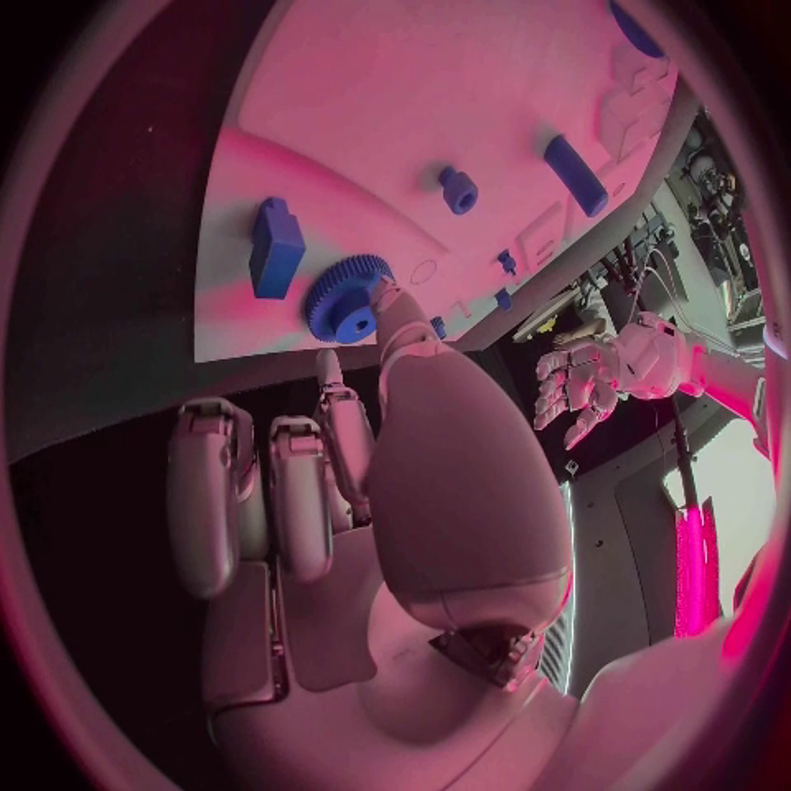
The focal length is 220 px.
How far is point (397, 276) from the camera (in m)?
0.149
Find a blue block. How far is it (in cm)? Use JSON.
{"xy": [276, 248], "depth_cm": 5.8}
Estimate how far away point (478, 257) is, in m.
0.179
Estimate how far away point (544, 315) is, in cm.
136.5
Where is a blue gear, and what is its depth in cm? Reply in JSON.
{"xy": [346, 297], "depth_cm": 12.0}
